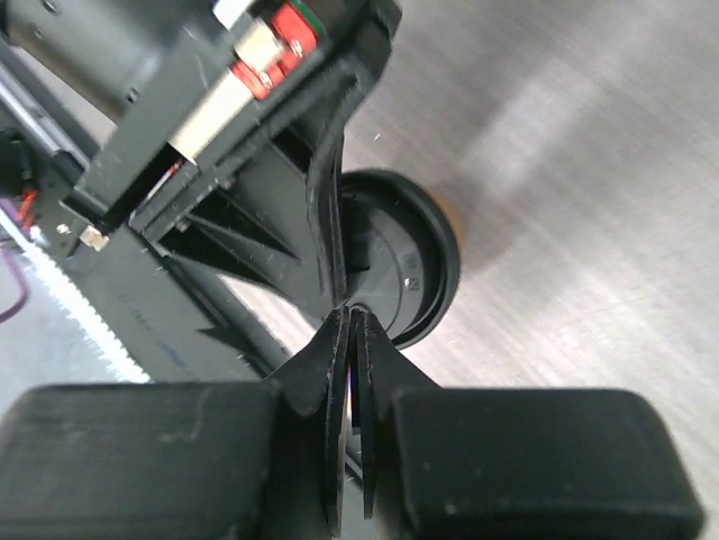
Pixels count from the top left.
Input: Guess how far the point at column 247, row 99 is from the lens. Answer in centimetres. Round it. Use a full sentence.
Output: The point at column 247, row 99 is at a depth of 10 cm.
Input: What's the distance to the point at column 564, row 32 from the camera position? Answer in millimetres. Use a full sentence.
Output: The point at column 564, row 32 has a depth from the camera of 233 mm.
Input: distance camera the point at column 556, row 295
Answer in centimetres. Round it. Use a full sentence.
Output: The distance between the lens and the point at column 556, row 295 is 26 cm.
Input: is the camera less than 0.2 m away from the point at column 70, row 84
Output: Yes
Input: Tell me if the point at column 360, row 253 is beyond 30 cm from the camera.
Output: No
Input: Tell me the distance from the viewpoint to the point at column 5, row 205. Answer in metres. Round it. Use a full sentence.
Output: From the lens, the point at column 5, row 205 is about 0.45 m away.
